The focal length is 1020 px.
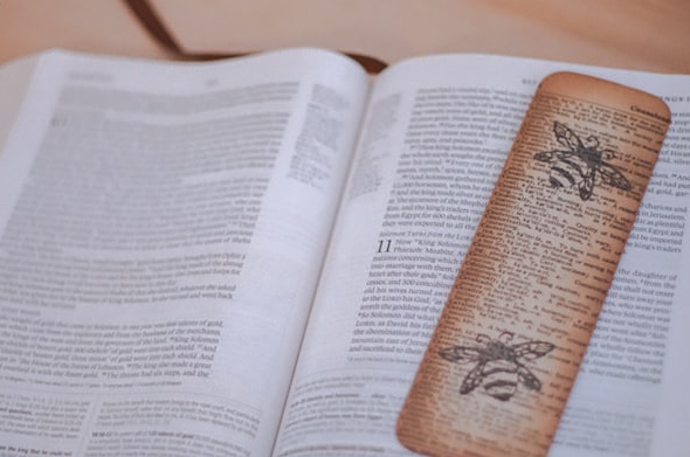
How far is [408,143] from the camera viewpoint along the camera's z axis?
23.2 inches

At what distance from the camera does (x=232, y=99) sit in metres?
0.65

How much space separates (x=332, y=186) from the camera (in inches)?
23.9

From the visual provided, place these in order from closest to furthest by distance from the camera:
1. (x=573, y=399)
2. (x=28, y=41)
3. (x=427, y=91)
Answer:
(x=573, y=399), (x=427, y=91), (x=28, y=41)

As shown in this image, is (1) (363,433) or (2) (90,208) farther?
(2) (90,208)

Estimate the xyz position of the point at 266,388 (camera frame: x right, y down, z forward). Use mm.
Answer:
(-42, 85, 542)

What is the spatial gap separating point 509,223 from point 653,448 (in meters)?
0.14

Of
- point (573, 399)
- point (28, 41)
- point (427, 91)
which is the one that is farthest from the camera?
point (28, 41)

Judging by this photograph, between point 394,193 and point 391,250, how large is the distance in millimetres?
36

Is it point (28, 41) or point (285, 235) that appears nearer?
point (285, 235)

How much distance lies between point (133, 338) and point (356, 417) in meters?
0.14

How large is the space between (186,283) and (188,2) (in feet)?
0.78

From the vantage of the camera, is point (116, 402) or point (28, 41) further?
point (28, 41)

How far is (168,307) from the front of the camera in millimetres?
575

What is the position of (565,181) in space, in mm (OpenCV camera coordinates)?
(119, -25, 556)

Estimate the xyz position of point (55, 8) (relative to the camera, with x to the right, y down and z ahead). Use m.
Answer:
(-0.21, -0.16, 0.74)

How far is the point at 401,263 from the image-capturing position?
551mm

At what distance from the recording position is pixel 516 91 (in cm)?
59

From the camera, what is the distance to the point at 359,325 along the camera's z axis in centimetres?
54

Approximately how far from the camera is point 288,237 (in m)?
0.58

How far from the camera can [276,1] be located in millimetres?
716

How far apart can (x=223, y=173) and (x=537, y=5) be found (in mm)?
240
